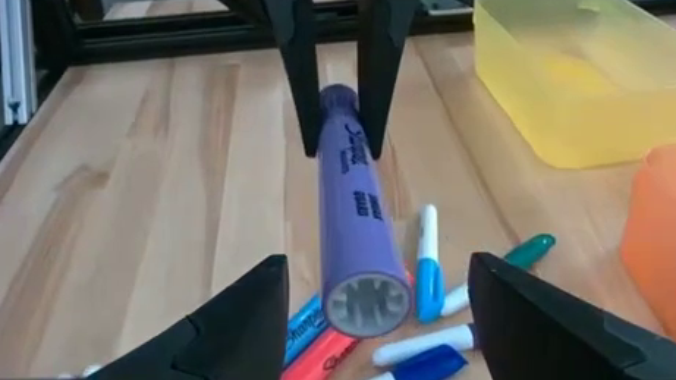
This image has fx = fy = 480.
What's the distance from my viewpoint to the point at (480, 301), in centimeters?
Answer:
~10.1cm
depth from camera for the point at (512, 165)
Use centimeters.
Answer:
~35.3cm
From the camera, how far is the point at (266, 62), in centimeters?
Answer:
~50.2cm
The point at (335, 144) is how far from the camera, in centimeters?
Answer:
~14.0cm
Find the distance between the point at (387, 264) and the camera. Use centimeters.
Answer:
~9.3cm
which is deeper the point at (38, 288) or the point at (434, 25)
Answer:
the point at (434, 25)
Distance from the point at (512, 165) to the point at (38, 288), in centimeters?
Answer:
~32.7cm
